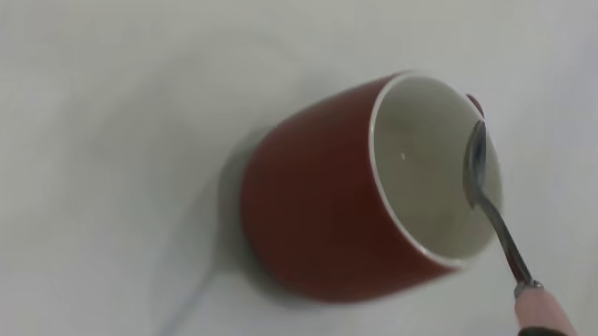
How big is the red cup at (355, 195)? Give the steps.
True size ~ 10.2 cm
Opposite edges: (245, 232), (461, 160)
Apparent size = sqrt((461 - 245)**2 + (232 - 160)**2) = 228 px
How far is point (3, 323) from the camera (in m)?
0.243
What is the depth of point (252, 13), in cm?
35.2
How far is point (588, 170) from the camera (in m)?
0.549
